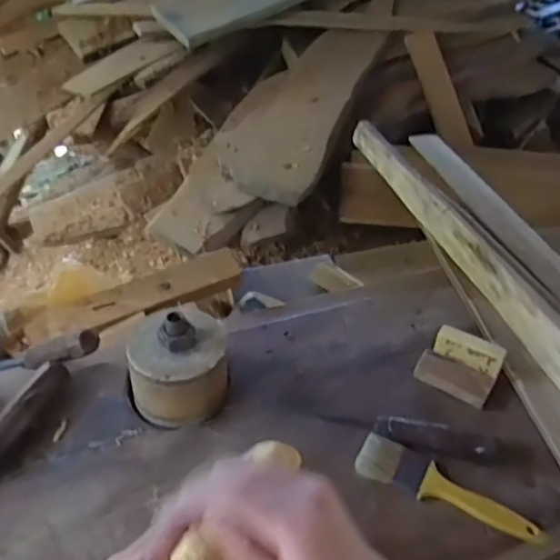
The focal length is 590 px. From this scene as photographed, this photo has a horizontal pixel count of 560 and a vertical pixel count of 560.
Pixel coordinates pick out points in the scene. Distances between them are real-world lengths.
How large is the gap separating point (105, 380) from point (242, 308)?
25.9 cm

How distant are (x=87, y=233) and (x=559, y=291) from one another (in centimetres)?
171.8

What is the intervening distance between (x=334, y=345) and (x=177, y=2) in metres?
1.89

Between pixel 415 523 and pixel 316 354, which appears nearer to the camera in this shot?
pixel 415 523

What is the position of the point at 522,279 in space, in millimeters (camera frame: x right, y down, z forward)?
(300, -1, 732)

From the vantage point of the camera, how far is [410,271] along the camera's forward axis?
182.2 cm

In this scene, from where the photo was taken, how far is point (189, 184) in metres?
1.86

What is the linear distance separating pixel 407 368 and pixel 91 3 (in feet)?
6.92

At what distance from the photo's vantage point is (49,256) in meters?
2.27

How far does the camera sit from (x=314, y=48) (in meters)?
2.32

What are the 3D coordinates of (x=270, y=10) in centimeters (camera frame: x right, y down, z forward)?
(-3.7, -104.4, 229.3)

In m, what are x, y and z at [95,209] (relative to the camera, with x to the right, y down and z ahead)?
(-0.726, -0.276, 2.324)

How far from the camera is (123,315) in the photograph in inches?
31.86

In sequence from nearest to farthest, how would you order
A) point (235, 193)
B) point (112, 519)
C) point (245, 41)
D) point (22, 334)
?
point (112, 519), point (22, 334), point (235, 193), point (245, 41)

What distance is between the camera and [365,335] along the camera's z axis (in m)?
0.72

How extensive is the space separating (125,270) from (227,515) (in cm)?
181.7

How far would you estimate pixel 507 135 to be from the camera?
269.9 centimetres

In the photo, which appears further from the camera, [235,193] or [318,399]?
[235,193]

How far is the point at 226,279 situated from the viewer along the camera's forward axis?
818 millimetres

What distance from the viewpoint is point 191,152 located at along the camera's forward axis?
7.423ft

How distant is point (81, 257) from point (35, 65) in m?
0.69

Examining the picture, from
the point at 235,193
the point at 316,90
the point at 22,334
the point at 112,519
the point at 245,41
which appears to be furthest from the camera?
the point at 245,41

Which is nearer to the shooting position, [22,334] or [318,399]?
[318,399]
